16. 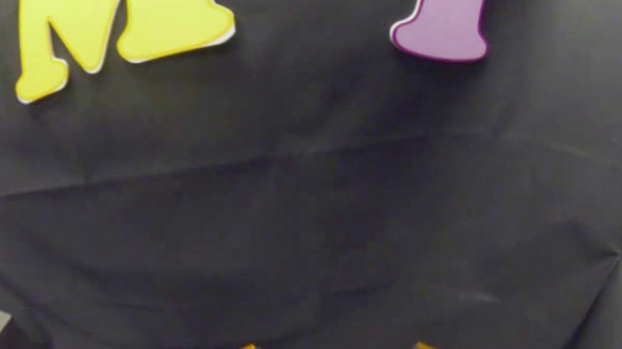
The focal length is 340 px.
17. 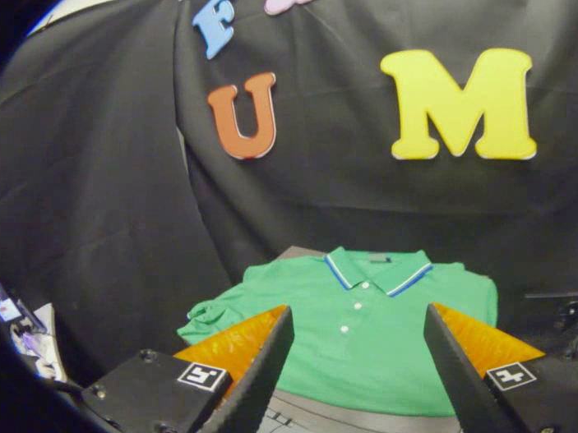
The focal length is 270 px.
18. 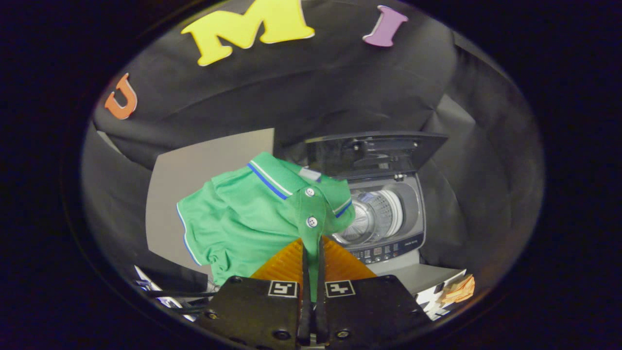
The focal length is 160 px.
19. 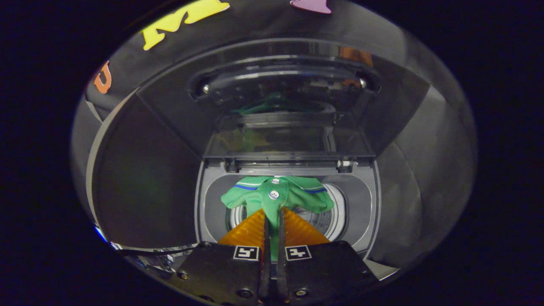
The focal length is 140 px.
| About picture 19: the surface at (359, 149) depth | 21.2 cm |
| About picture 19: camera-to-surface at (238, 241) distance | 7.4 cm |
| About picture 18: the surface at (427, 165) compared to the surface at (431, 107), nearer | the surface at (431, 107) |
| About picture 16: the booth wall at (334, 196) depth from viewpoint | 44.7 cm |
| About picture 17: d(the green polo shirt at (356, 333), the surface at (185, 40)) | 134.1 cm |
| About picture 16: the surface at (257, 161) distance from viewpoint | 42.4 cm |
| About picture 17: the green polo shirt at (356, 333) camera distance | 26.5 cm |
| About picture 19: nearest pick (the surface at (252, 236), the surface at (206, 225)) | the surface at (252, 236) |
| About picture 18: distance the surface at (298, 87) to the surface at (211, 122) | 42.3 cm |
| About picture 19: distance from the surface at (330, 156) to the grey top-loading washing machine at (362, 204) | 13.3 cm |
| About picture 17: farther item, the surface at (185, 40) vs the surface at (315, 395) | the surface at (185, 40) |
